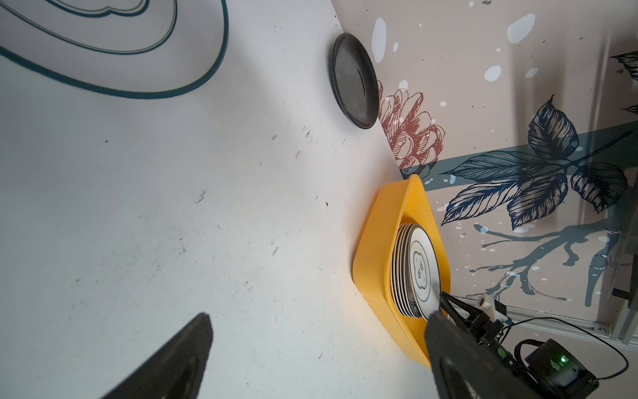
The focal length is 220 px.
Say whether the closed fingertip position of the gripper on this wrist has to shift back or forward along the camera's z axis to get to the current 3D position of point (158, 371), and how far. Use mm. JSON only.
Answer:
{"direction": "back", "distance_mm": 29}

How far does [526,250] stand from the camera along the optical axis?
60.7cm

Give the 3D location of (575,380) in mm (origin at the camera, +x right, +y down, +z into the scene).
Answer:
(405, 274, 352)

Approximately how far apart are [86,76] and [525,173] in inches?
26.54

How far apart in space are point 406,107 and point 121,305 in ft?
1.678

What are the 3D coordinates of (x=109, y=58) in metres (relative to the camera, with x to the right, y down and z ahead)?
(-0.147, -0.090, 0.158)

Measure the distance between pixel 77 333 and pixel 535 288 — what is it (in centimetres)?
99.7

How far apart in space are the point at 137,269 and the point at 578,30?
0.575 meters

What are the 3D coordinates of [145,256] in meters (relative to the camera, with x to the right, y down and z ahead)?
(-0.129, 0.043, 0.167)

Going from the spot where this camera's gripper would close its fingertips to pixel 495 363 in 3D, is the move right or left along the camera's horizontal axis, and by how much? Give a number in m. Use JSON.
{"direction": "right", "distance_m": 0.054}

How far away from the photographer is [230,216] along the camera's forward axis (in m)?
0.219

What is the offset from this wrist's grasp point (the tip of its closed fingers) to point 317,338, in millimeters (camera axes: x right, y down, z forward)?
(0, 129, 205)

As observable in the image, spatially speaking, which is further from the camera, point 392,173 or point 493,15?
point 392,173

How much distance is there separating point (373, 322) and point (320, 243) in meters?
0.209

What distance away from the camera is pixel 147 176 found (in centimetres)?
17.1

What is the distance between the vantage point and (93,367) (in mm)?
143

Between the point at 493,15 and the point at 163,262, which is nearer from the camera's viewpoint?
the point at 163,262

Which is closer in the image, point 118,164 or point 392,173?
point 118,164

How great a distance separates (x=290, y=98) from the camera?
29.1 centimetres

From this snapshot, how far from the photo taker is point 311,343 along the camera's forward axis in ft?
0.952

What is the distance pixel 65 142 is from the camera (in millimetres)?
141

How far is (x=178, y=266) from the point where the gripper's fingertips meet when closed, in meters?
0.144

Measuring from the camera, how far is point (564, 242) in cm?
54.2

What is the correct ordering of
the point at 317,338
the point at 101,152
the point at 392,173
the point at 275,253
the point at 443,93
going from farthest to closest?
the point at 392,173 > the point at 443,93 > the point at 317,338 > the point at 275,253 > the point at 101,152

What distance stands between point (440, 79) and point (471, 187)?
0.267 meters

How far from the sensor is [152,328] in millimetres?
168

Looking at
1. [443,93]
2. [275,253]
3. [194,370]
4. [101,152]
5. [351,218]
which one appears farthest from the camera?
[443,93]
